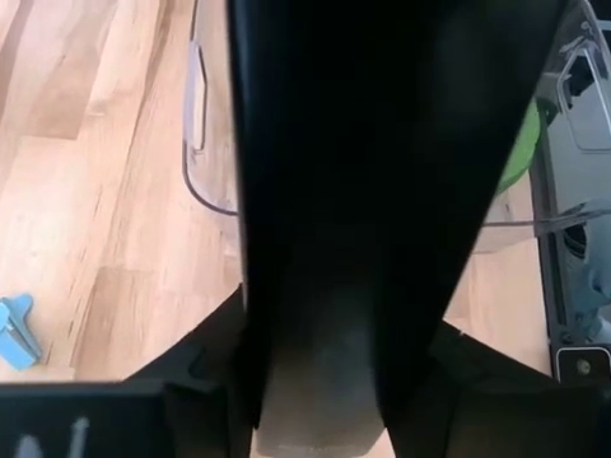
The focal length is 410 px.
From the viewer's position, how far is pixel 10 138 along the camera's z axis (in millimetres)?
329

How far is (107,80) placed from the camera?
1.168 feet

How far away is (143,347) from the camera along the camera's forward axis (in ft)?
0.929

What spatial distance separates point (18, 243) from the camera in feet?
0.982

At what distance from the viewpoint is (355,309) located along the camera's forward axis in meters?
0.065

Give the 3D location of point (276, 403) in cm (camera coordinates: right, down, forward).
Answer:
(-0.6, 3.7, 8.6)

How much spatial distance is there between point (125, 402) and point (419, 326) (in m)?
0.049

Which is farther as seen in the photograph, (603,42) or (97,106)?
(97,106)

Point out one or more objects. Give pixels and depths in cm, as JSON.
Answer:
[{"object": "dark block", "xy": [377, 191], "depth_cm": 5.1}]

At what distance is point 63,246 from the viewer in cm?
30.2

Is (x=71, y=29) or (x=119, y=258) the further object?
(x=71, y=29)

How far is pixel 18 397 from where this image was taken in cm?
3.3

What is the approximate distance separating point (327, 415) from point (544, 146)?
356 mm

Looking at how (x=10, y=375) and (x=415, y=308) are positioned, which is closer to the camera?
(x=415, y=308)

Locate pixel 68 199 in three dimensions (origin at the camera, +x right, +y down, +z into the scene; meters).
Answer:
(-0.190, -0.024, 0.315)

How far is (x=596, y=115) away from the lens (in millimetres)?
280

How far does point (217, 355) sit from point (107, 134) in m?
0.329

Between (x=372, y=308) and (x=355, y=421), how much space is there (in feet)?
0.132
